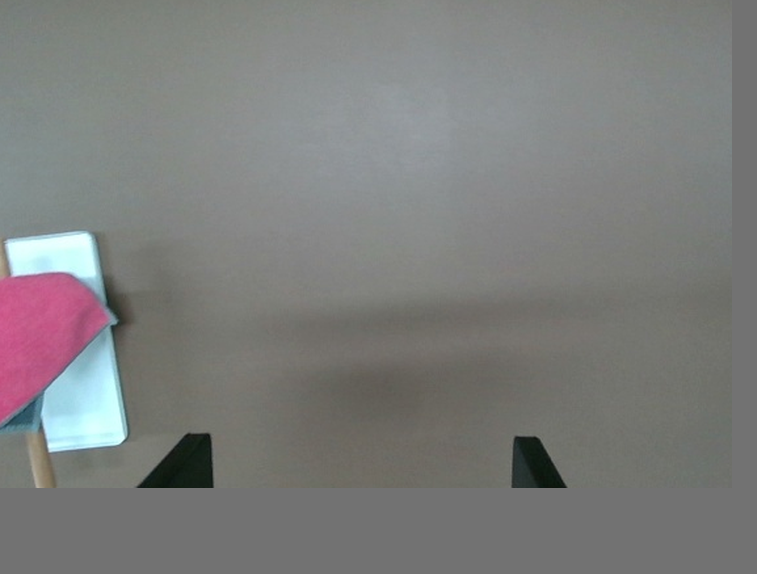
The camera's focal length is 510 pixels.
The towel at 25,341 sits 17.3 inches from the gripper's fingertips.
